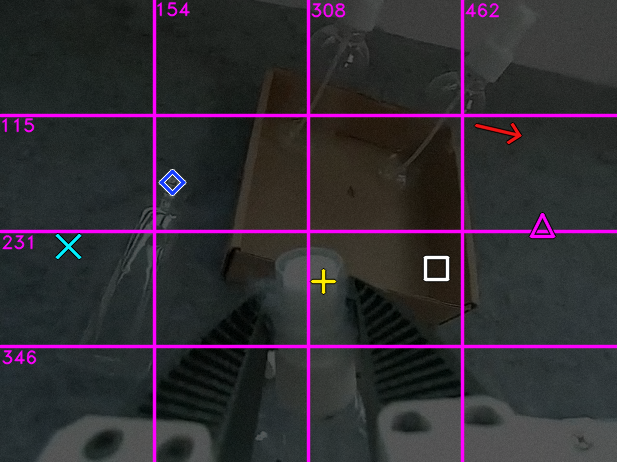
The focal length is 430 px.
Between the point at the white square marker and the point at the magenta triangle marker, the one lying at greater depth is the point at the magenta triangle marker.
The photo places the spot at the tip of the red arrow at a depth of 0.39 m.
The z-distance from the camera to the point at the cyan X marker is 0.24 m.
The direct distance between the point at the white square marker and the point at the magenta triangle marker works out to 0.12 m.
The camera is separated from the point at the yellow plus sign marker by 0.11 m.
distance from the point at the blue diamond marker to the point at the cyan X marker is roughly 0.07 m
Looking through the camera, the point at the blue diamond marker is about 0.27 m away.
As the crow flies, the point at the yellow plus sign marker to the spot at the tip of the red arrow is 0.35 m.
